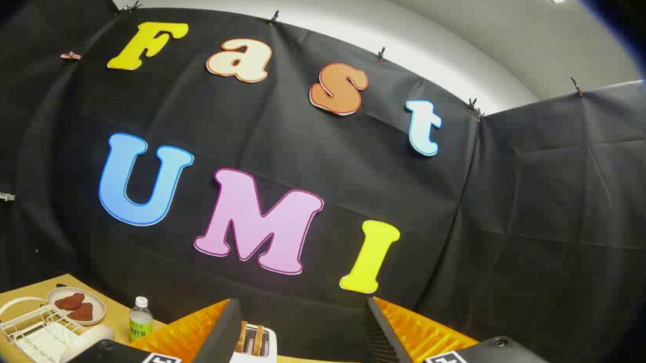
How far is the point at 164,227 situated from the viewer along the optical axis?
2.168ft

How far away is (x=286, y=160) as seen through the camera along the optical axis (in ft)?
2.601

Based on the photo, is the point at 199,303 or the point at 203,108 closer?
the point at 199,303

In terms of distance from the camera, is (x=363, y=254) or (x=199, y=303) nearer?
(x=199, y=303)

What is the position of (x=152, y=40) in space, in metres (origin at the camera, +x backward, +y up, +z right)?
(-0.709, 0.693, -0.678)

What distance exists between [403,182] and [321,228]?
0.356 metres

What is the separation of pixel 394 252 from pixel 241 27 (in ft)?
3.845

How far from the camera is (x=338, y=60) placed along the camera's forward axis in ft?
2.915

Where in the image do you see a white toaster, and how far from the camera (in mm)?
[249, 361], 371 mm

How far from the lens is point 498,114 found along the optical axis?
96.2 cm

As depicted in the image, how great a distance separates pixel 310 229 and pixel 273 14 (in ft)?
3.409

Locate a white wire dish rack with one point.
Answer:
[36,329]

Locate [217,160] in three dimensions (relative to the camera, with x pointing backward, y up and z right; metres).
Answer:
(-0.736, 0.080, -0.325)

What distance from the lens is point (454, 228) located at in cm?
92.5

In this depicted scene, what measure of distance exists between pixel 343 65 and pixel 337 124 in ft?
0.952

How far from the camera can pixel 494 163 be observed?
917mm

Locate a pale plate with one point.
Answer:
[85,343]

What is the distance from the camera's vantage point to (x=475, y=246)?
0.842 metres

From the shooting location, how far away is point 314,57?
0.862m

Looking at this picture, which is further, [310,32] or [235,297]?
[310,32]

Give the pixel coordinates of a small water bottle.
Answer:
[141,319]
